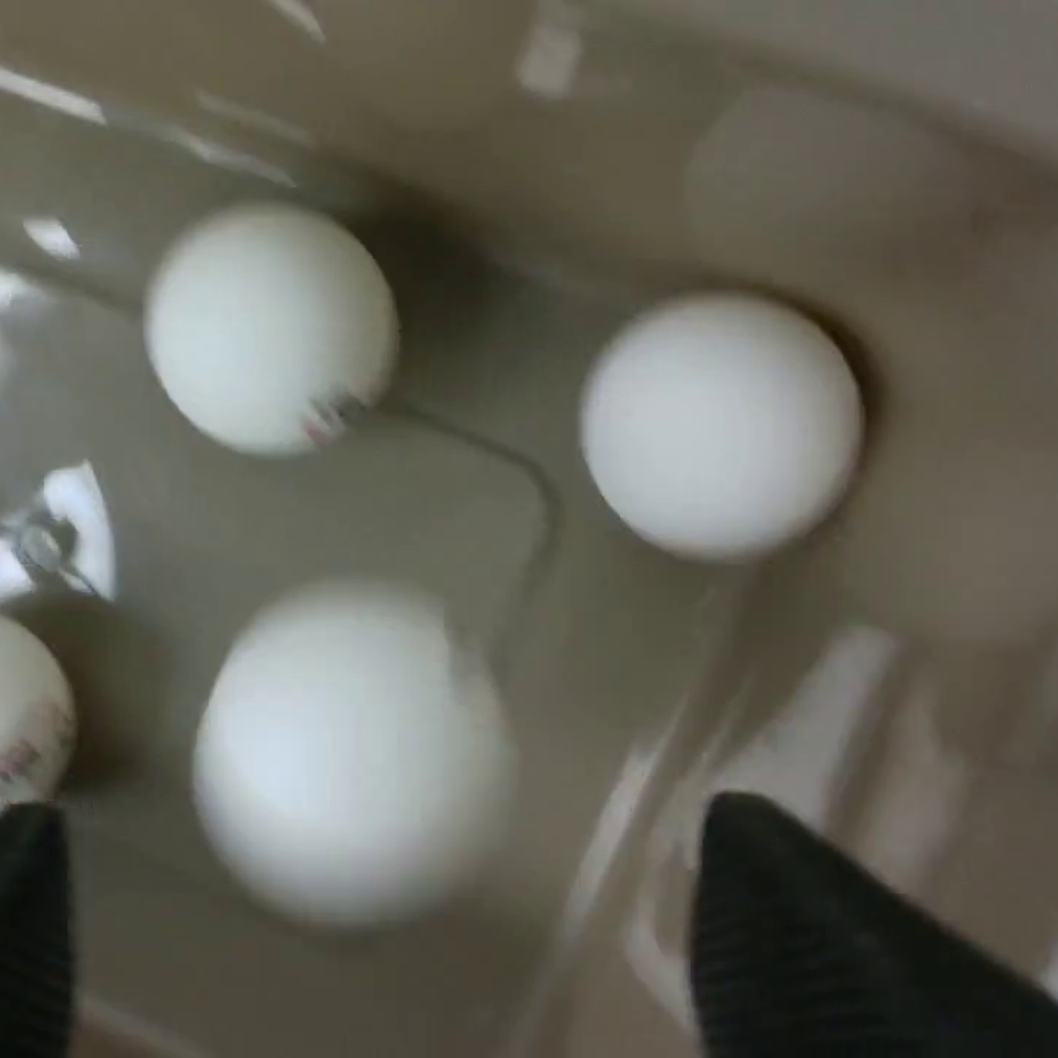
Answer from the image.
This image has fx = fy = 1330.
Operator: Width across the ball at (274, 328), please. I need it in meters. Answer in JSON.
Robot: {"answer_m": 0.039}
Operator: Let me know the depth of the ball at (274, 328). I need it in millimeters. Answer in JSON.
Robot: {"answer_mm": 201}
